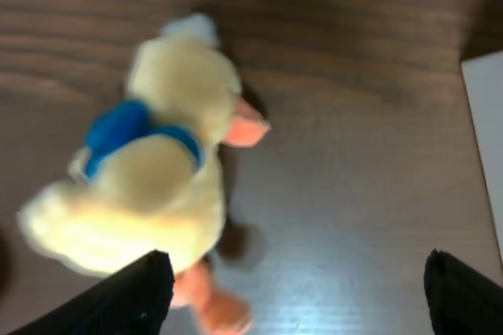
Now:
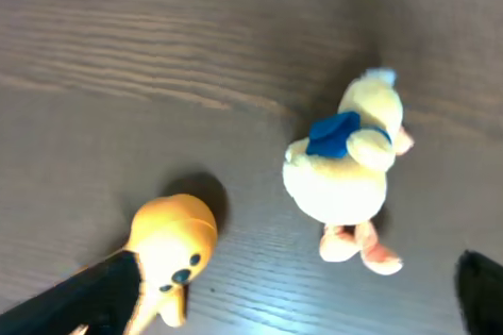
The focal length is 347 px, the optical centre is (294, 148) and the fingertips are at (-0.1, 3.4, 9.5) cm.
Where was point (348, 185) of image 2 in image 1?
[132, 234]
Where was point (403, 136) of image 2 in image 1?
[245, 122]
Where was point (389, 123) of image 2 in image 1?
[206, 112]
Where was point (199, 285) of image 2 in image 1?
out of view
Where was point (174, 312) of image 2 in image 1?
out of view
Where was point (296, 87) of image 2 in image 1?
[83, 54]
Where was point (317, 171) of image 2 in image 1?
[76, 218]
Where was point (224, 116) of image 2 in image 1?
out of view
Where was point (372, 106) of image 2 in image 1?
[169, 88]
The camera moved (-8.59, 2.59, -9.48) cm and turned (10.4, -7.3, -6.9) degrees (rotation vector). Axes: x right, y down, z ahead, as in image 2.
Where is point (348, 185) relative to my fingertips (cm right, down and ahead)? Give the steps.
Same point in image 1: (132, 234)
Lens distortion: small
Without the rotation = (132, 234) rotated by (-10.4, 7.3, 6.9) degrees = (163, 280)
Disparity in x = 163 - 348 = -185 px
Pixels from centre = 163 - 294 = -131 px
Depth = (focal length × move right - pixels from centre × move ahead) / disparity = (347 × (-8.59) - (-131) × (-9.48)) / (-185) = (-2980.73 - 1241.88) / (-185) = -4222.61 / (-185) = 22.8 cm
Right of the camera = (x - centre x) × depth / focal length = (348 - 294) × 22.8 / 347 = 3.5 cm
Down from the camera = (y - centre y) × depth / focal length = (185 - 148) × 22.8 / 347 = 2.4 cm
Offset = (right, down, depth) - fingertips = (3.5, 2.4, 22.8) - (-0.1, 3.4, 9.5) = (3.6, -1.0, 13.3) cm
Between the fingers? no
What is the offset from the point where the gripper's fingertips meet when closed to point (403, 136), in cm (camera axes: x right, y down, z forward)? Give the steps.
Same point in image 1: (245, 122)
Lens distortion: small
Without the rotation = (245, 122) rotated by (-10.4, 7.3, 6.9) degrees = (289, 182)
Disparity in x = 289 - 403 = -114 px
Pixels from centre = 289 - 294 = -5 px
Depth = (focal length × move right - pixels from centre × move ahead) / disparity = (347 × (-8.59) - (-5) × (-9.48)) / (-114) = (-2980.73 - 47.4) / (-114) = -3028.13 / (-114) = 26.6 cm
Right of the camera = (x - centre x) × depth / focal length = (403 - 294) × 26.6 / 347 = 8.4 cm
Down from the camera = (y - centre y) × depth / focal length = (136 - 148) × 26.6 / 347 = -0.9 cm
Offset = (right, down, depth) - fingertips = (8.4, -0.9, 26.6) - (-0.1, 3.4, 9.5) = (8.5, -4.3, 17.1) cm
Between the fingers? no
